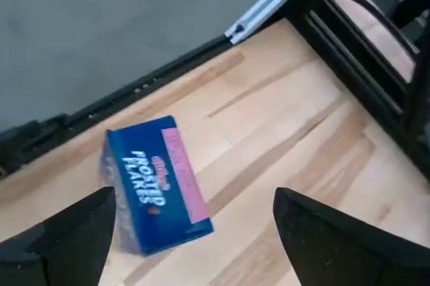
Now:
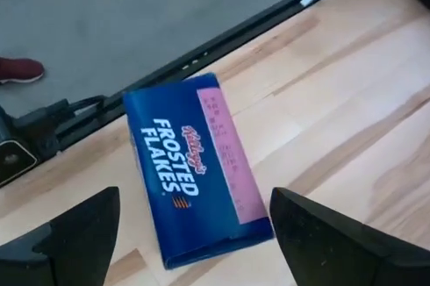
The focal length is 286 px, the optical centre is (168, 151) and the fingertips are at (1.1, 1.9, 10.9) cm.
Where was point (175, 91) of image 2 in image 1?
[146, 130]
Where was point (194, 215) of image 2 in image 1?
[161, 219]
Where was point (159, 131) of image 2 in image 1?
[136, 160]
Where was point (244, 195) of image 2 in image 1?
[194, 203]
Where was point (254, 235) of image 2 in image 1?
[201, 230]
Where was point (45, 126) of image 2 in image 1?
[16, 144]
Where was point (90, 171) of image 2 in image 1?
[54, 182]
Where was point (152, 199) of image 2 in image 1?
[132, 209]
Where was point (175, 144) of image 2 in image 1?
[147, 169]
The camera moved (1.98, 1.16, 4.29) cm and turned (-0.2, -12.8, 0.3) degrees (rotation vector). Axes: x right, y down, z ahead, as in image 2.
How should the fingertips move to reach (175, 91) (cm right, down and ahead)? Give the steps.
Same point in image 1: (146, 130)
Lens distortion: small
Without the rotation = (146, 130) rotated by (0.2, 12.8, -0.3) degrees = (210, 129)
Shift in y = 129 - 91 = 38 px
Pixels from centre = 129 - 151 = -22 px
Depth = (focal length * move down - pixels from centre * move ahead) / shift = (286 * 1.16 - (-22) * 4.29) / 38 = (331.76 - (-94.38)) / 38 = 426.14 / 38 = 11.2 cm
Right of the camera = (x - centre x) * depth / focal length = (175 - 168) * 11.2 / 286 = 0.3 cm
Down from the camera = (y - centre y) * depth / focal length = (91 - 151) * 11.2 / 286 = -2.3 cm
Offset = (right, down, depth) - fingertips = (0.3, -2.3, 11.2) - (1.1, 1.9, 10.9) = (-0.8, -4.2, 0.3) cm
Would the fingertips close on that exact spot? no
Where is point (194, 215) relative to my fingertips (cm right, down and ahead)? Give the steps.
Same point in image 1: (161, 219)
Lens distortion: small
Without the rotation = (161, 219) rotated by (0.2, 12.8, -0.3) degrees = (226, 219)
Shift in x = 226 - 194 = 32 px
Pixels from centre = 226 - 168 = 58 px
Depth = (focal length * move right - pixels from centre * move ahead) / shift = (286 * 1.98 - 58 * 4.29) / 32 = (566.28 - 248.82) / 32 = 317.46 / 32 = 9.9 cm
Right of the camera = (x - centre x) * depth / focal length = (194 - 168) * 9.9 / 286 = 0.9 cm
Down from the camera = (y - centre y) * depth / focal length = (215 - 151) * 9.9 / 286 = 2.2 cm
Offset = (right, down, depth) - fingertips = (0.9, 2.2, 9.9) - (1.1, 1.9, 10.9) = (-0.2, 0.3, -1.0) cm
Would the fingertips close on that exact spot? yes
